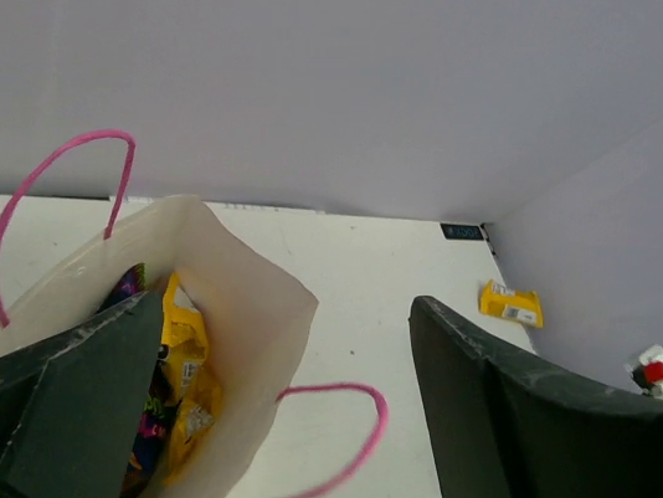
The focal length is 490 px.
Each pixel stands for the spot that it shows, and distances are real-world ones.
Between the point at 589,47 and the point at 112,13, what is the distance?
0.511 metres

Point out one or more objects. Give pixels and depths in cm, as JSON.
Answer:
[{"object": "yellow bar", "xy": [190, 378], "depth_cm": 43.3}]

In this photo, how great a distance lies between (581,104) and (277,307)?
0.556 meters

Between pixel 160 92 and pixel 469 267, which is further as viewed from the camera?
pixel 469 267

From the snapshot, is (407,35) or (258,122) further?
(258,122)

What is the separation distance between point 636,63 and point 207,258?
0.590 m

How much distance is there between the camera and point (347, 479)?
57.1 centimetres

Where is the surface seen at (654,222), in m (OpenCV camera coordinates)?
(0.499, -0.040, 0.778)

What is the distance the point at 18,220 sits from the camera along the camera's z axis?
0.503 meters

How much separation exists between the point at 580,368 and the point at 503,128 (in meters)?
0.457

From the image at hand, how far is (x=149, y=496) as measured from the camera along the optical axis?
0.408 meters

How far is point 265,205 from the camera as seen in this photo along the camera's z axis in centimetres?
70.5

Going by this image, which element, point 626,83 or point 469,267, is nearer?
point 626,83

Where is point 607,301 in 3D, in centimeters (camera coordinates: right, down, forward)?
(45.6, 8.6, 83.0)

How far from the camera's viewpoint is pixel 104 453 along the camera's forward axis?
0.348 feet

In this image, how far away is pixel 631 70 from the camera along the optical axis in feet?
2.081

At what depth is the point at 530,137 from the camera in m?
0.726

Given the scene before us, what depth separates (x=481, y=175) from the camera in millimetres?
795
